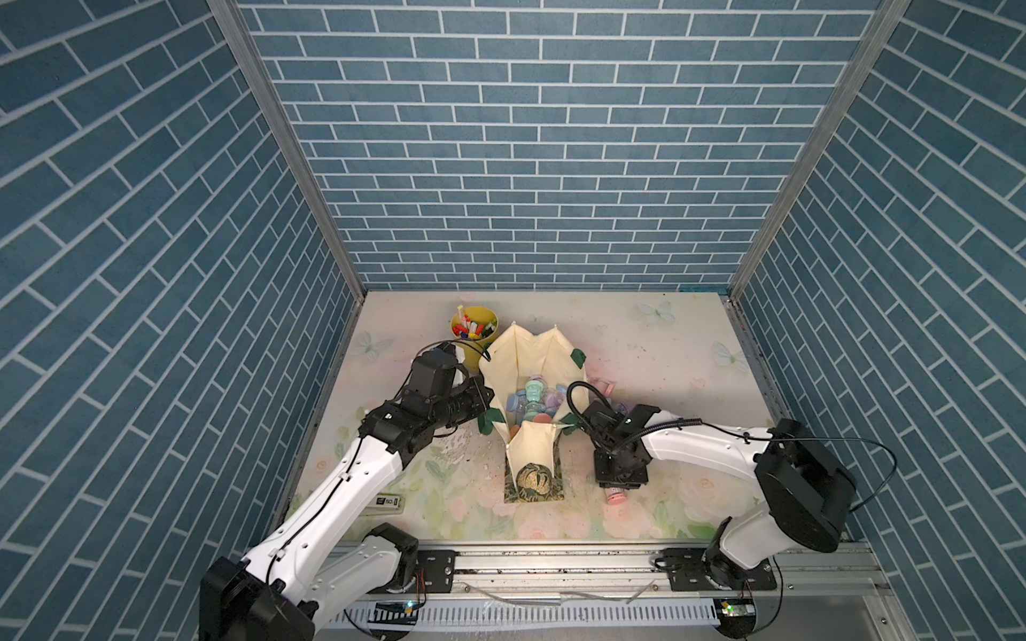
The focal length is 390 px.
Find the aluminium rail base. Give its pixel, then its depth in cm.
(761, 592), 73.2 cm
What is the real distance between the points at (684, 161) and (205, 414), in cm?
111.1
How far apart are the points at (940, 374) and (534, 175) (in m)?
0.864
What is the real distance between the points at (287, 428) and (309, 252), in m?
0.432
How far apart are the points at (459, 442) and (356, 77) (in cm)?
81.5
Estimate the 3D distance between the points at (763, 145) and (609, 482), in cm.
84.2
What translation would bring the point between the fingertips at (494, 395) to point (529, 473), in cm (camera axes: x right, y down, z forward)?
7.1, 17.0, 3.9
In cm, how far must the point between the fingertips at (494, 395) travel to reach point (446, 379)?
20.0
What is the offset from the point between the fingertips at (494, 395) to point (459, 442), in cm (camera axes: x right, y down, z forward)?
-9.5, 13.6, 13.8
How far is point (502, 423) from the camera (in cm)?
73.9
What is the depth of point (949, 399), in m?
0.629
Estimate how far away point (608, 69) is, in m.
0.797
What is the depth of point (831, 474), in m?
0.469
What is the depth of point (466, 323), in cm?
98.3
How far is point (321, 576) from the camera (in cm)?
51.2
